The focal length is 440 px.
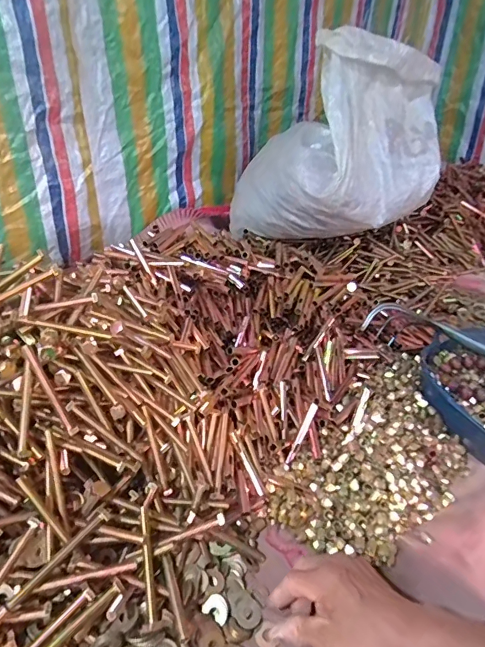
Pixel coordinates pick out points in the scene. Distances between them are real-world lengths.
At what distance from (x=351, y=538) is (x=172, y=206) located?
929 millimetres

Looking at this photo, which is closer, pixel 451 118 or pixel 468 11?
pixel 468 11

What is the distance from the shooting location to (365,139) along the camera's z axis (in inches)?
33.75

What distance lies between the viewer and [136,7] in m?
0.882

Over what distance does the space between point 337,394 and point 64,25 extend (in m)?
0.818

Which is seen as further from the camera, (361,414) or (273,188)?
(273,188)

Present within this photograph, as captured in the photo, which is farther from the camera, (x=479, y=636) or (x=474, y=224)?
(x=474, y=224)

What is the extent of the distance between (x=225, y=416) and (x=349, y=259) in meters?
0.613

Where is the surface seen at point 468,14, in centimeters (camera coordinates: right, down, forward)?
(70.3, -95.9, 135.2)

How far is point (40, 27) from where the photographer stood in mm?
774

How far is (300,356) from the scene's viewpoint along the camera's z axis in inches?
26.82

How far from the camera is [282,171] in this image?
0.875m

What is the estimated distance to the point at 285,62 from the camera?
118.4cm

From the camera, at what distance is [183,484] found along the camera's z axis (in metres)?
0.507

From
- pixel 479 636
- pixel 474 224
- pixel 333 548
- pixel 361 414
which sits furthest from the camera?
pixel 474 224

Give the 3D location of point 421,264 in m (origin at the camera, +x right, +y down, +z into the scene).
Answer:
(0.441, -0.144, 1.069)

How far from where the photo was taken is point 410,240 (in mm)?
1093

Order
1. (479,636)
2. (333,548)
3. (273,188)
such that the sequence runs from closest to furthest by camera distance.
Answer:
(479,636) → (333,548) → (273,188)

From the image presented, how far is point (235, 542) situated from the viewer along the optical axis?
0.471 metres

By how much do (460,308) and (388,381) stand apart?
14.38 inches

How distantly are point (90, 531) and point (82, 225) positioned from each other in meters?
0.761

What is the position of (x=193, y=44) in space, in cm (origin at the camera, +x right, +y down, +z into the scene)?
(-11.0, -62.6, 97.8)

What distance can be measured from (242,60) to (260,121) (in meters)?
0.186
